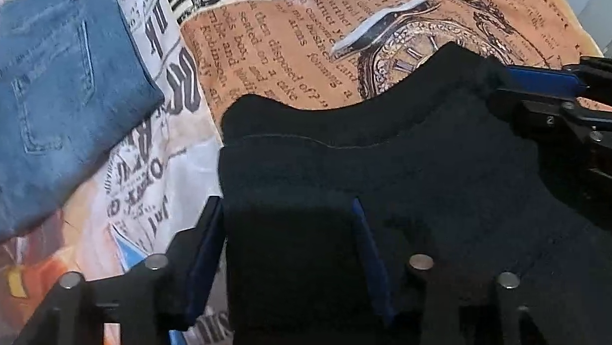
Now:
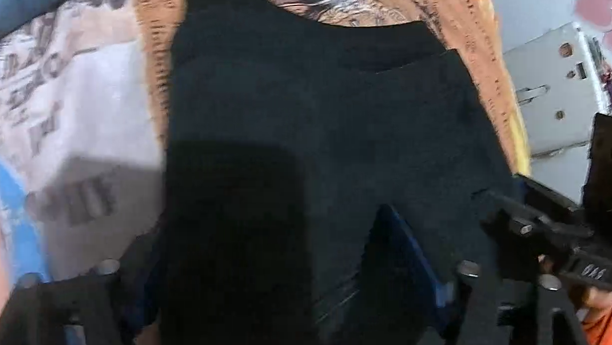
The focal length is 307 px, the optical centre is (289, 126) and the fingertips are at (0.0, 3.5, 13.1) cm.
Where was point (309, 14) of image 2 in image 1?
[363, 60]
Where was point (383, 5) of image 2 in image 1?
[432, 21]
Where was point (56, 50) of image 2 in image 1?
[155, 156]
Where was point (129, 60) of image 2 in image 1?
[213, 153]
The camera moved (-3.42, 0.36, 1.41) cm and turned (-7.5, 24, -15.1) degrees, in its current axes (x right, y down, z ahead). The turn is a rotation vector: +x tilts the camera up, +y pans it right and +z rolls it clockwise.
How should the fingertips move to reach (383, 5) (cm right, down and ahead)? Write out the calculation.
In image 1: (432, 21)
Lens distortion: too large to triangulate
Estimated depth ≈ 22.7 cm
Right of the camera ≈ 7.7 cm
Down from the camera ≈ -9.8 cm
Offset = (right, down, depth) - fingertips = (7.7, -9.8, 22.7) - (0.0, 3.5, 13.1) = (7.7, -13.3, 9.6) cm
Between the fingers? no
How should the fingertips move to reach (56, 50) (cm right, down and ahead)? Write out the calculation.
In image 1: (155, 156)
Lens distortion: too large to triangulate
Estimated depth ≈ 11.3 cm
Right of the camera ≈ -11.3 cm
Down from the camera ≈ -3.6 cm
Offset = (right, down, depth) - fingertips = (-11.3, -3.6, 11.3) - (0.0, 3.5, 13.1) = (-11.3, -7.1, -1.8) cm
Between the fingers? no
